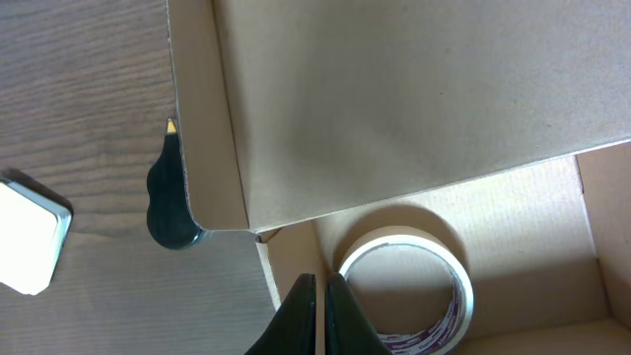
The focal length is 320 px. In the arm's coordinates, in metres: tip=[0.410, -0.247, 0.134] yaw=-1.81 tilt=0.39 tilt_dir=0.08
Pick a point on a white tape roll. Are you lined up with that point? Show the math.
White tape roll: at (435, 340)
Where the gripper would land: (340, 208)
Error right in the picture ≈ 0.068 m
Error up in the picture ≈ -0.087 m
Picture right, in the arm's axes = (cos(yaw), sin(yaw)) = (cos(-1.81), sin(-1.81)) = (-0.237, -0.972)
Picture up, in the arm's axes = (-sin(yaw), cos(yaw)) = (0.972, -0.237)
Move = error right × picture right + error up × picture up = 0.068 × (-0.237, -0.972) + (-0.087) × (0.972, -0.237) = (-0.101, -0.045) m
Goal = tip + move = (0.410, -0.247) + (-0.101, -0.045) = (0.309, -0.292) m
Distance to move = √((-0.101)² + (-0.045)²) = 0.111 m
Lined up (within 0.02 m)? 0.111 ≥ 0.02, so no
